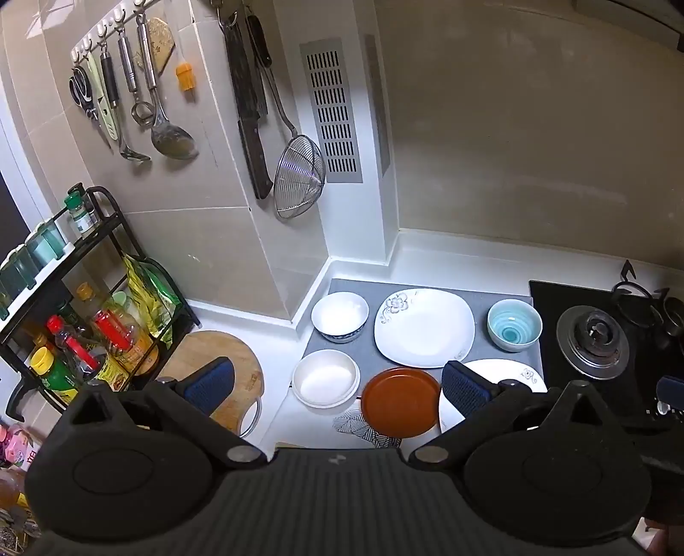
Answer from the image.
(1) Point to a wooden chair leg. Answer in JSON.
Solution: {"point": null}
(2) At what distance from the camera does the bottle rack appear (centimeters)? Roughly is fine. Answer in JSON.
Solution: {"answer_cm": 52}
